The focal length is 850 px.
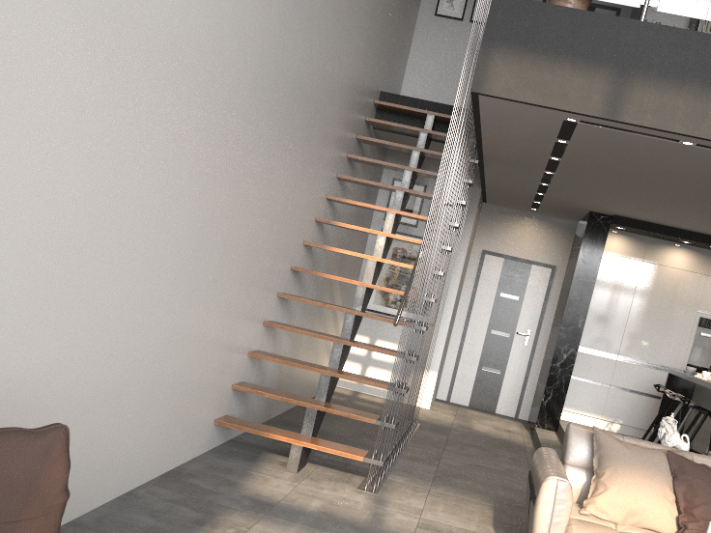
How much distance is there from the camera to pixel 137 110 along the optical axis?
3.70 meters

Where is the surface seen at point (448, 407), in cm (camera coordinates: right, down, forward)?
(117, 177, 1049)

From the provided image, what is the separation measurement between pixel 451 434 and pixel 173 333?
462cm

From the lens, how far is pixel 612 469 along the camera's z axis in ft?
14.8

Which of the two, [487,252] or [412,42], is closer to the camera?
[412,42]

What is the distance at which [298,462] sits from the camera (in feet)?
18.1

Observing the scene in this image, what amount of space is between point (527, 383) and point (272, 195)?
614cm

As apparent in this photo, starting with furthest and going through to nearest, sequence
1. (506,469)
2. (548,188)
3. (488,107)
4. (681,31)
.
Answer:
(548,188)
(506,469)
(488,107)
(681,31)

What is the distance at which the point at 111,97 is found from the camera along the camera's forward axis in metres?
3.46

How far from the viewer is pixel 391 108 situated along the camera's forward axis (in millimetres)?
8807

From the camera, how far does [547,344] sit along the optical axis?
35.9ft

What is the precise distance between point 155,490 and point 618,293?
6819 millimetres

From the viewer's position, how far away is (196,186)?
4513 millimetres

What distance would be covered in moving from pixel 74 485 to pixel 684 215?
660cm

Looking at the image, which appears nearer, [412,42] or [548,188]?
[548,188]

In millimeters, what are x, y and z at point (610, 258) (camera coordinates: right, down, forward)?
(2957, -91, 9854)

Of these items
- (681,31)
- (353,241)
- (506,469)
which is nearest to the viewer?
(681,31)

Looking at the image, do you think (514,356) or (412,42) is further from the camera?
(514,356)

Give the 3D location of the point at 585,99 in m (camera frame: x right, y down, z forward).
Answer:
(1.42, -1.01, 5.35)

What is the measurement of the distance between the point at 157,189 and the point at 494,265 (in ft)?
24.8

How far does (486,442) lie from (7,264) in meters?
6.34

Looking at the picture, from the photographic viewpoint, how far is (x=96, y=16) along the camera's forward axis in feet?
10.6

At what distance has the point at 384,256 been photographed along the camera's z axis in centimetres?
737
